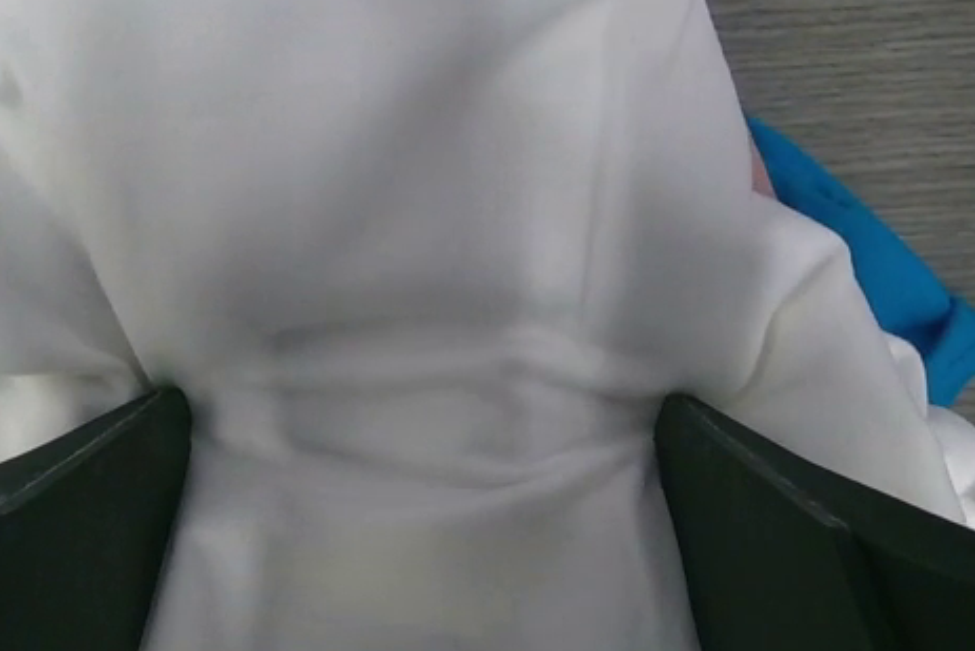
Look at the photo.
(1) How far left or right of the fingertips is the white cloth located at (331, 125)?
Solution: Left: 12 mm.
